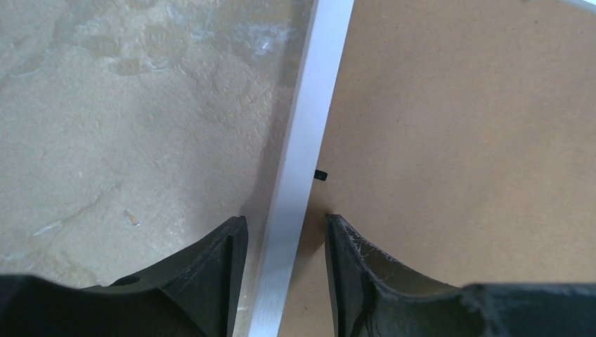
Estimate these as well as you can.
- whether pixel [354, 269] is farther from the viewer than pixel [433, 153]
- no
- Please verify whether the lens is less than 0.3 m from pixel [341, 273].
- yes
- Which has more distance from the camera: pixel [142, 132] or pixel [391, 279]?
- pixel [142, 132]
- what depth is pixel [240, 121] at
(in m)
- approximately 0.143 m
- distance pixel [195, 121] and pixel [354, 269]
(in m)
- approximately 0.097 m
